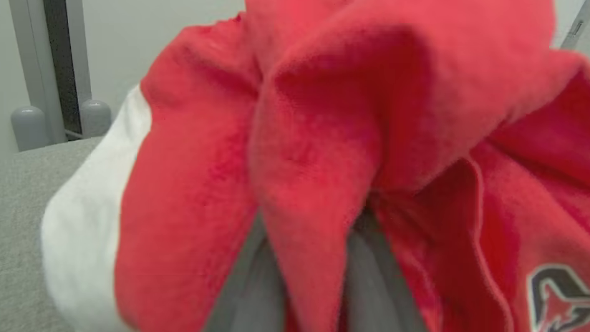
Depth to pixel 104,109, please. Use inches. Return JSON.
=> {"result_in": 21.1}
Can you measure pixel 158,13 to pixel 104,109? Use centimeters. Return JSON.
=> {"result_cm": 16.5}
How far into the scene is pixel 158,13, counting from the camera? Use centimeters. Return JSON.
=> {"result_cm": 49.0}
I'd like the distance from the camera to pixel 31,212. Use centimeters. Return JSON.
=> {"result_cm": 20.8}
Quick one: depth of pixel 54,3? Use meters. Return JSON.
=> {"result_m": 0.428}
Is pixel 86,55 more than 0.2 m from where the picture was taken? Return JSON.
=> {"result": true}
